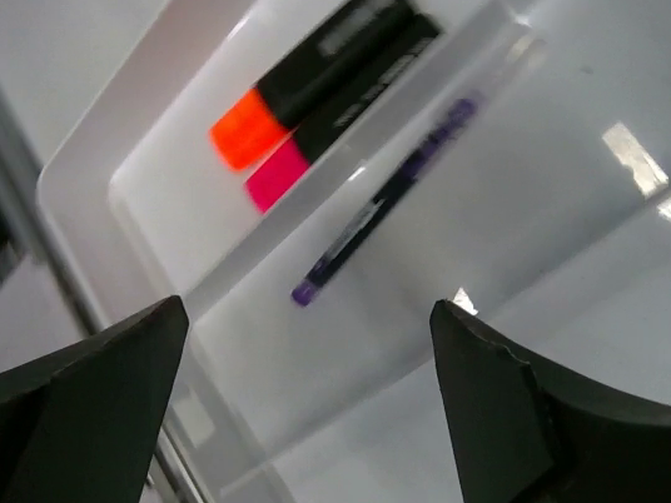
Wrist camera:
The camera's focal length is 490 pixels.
Q1. Distance from the point at (6, 50) to the pen at pixel (384, 205)? Answer in a sentence.
A1. A straight line from the pen at pixel (384, 205) to the point at (6, 50) would be 11.2 inches long.

Q2. Distance from the point at (541, 409) to the point at (117, 242)? Answer in a sentence.
A2. A straight line from the point at (117, 242) to the point at (541, 409) would be 9.8 inches long.

Q3. Distance from the point at (254, 352) to the point at (344, 487)? Answer in a sentence.
A3. A straight line from the point at (344, 487) to the point at (254, 352) would be 3.0 inches long.

Q4. Distance from the point at (24, 223) to the point at (414, 168)? Answer in a sentence.
A4. A straight line from the point at (414, 168) to the point at (24, 223) would be 11.0 inches long.

Q5. Need depth of the pen at pixel (384, 205) from the camera. Answer in a sentence.
A5. The pen at pixel (384, 205) has a depth from the camera of 7.9 inches.

Q6. The point at (541, 409) or the point at (254, 352): which one is farther away from the camera? Answer in a sentence.
A6. Of the point at (541, 409) and the point at (254, 352), the more distant from the viewpoint is the point at (254, 352).

Q7. Which is the far one, the point at (117, 242) or the point at (414, 168)? Answer in a sentence.
A7. Depth comparison of the point at (117, 242) and the point at (414, 168): the farther is the point at (117, 242).

Q8. Need the closer of the point at (6, 50) and the point at (344, 487) to the camera. Answer in a sentence.
A8. Of the point at (6, 50) and the point at (344, 487), the lower depth value goes to the point at (344, 487).

